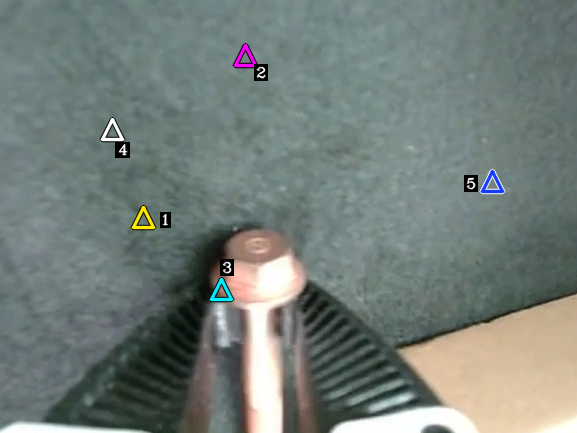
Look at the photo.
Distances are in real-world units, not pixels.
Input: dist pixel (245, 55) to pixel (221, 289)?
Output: 4.6 cm
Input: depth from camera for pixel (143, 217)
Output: 9.5 cm
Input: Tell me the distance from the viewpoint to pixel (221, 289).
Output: 10.2 cm
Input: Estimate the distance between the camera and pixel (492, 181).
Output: 11.1 cm
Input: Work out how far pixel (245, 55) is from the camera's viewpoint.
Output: 8.8 cm
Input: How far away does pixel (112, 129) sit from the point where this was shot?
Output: 8.7 cm
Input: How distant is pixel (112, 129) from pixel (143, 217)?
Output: 1.8 cm
